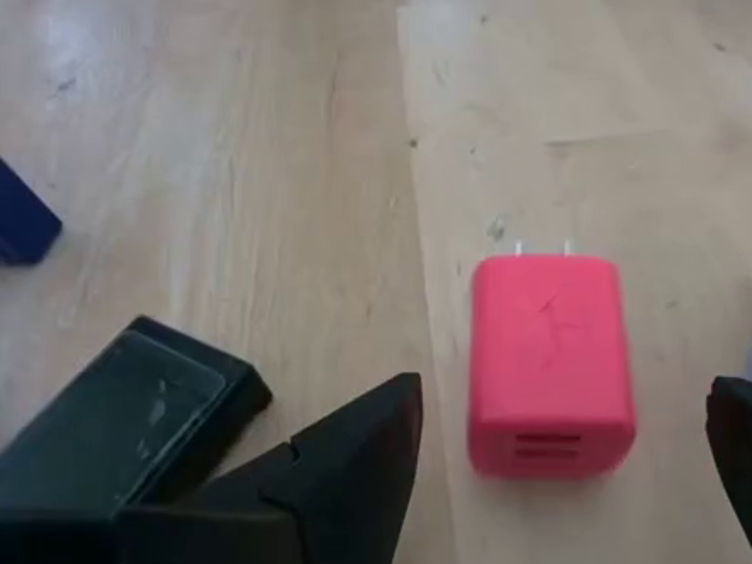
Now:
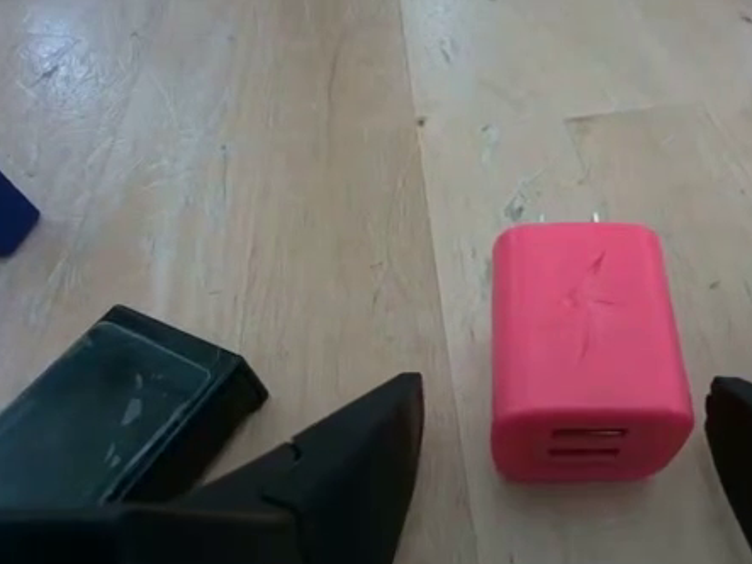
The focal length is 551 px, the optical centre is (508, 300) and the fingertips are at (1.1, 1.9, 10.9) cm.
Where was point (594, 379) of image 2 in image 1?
[556, 393]
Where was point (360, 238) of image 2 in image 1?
[357, 253]
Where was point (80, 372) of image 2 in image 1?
[109, 377]
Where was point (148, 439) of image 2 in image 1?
[172, 435]
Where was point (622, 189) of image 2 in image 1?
[596, 211]
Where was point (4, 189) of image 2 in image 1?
[28, 200]
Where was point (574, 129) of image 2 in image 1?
[553, 153]
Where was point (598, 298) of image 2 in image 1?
[563, 322]
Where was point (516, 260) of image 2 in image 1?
[493, 287]
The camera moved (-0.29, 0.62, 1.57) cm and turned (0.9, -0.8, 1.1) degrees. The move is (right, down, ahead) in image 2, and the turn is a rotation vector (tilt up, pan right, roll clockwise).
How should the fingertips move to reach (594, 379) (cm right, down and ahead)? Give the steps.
Match in image 1: (556, 393)
Lens distortion: small
Corrected for the turn = (556, 393) rotated by (-0.9, 0.8, -1.1) degrees = (566, 401)
Disparity in x = 566 - 594 = -28 px
Pixels from centre = 566 - 508 = 58 px
Depth = (focal length · move right - pixels from centre · move ahead) / disparity = (551 · (-0.29) - 58 · 1.57) / (-28) = (-159.79 - 91.06) / (-28) = -250.85 / (-28) = 9.0 cm
Right of the camera = (x - centre x) · depth / focal length = (594 - 508) · 9.0 / 551 = 1.4 cm
Down from the camera = (y - centre y) · depth / focal length = (379 - 300) · 9.0 / 551 = 1.3 cm
Offset = (right, down, depth) - fingertips = (1.4, 1.3, 9.0) - (1.1, 1.9, 10.9) = (0.3, -0.6, -1.9) cm
Between the fingers? maybe
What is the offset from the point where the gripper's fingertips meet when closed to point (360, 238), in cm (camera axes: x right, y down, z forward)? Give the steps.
Match in image 1: (357, 253)
Lens distortion: small
Corrected for the turn = (357, 253) rotated by (-0.9, 0.8, -1.1) degrees = (365, 265)
Disparity in y = 265 - 238 = 27 px
Pixels from centre = 265 - 300 = -35 px
Depth = (focal length · move down - pixels from centre · move ahead) / disparity = (551 · 0.62 - (-35) · 1.57) / 27 = (341.62 - (-54.95)) / 27 = 396.57 / 27 = 14.7 cm
Right of the camera = (x - centre x) · depth / focal length = (360 - 508) · 14.7 / 551 = -3.9 cm
Down from the camera = (y - centre y) · depth / focal length = (238 - 300) · 14.7 / 551 = -1.7 cm
Offset = (right, down, depth) - fingertips = (-3.9, -1.7, 14.7) - (1.1, 1.9, 10.9) = (-5.0, -3.6, 3.8) cm
Between the fingers? no
